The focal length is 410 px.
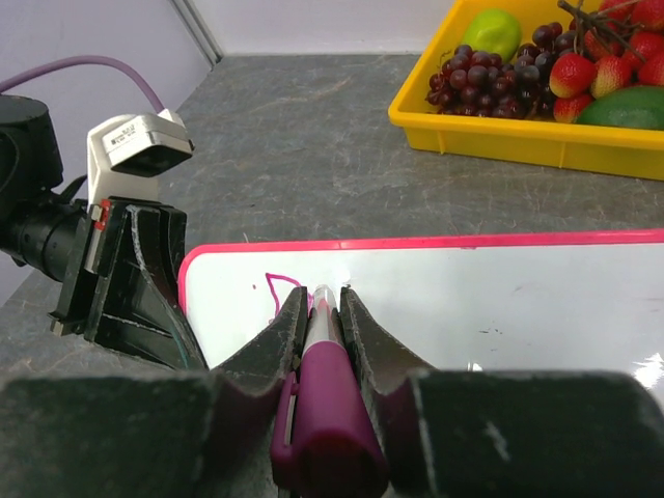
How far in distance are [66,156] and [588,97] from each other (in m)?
0.782

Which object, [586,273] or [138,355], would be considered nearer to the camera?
[586,273]

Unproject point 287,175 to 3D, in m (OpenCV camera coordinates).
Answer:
(-0.058, -0.101, 0.557)

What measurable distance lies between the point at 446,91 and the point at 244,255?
0.354 meters

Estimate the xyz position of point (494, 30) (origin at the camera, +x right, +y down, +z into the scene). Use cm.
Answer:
(19.5, -26.0, 47.7)

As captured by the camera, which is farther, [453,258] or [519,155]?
[519,155]

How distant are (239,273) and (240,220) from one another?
296mm

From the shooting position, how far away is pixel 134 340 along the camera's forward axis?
0.278 metres

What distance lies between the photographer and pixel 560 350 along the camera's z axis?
7.13 inches

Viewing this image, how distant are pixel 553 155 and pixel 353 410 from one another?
41.6cm

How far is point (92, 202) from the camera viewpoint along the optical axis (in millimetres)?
257

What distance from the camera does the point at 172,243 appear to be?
0.953 feet

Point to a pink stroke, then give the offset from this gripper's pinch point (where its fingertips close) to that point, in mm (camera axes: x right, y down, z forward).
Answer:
(274, 295), offset (-31, 9, 96)

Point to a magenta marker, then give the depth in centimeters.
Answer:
(324, 398), 6.9 centimeters

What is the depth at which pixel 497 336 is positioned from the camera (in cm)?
19.1

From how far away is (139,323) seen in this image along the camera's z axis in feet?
0.904

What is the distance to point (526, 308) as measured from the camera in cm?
18.6

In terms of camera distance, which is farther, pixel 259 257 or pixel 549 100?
pixel 549 100

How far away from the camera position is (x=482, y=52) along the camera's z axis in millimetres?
445
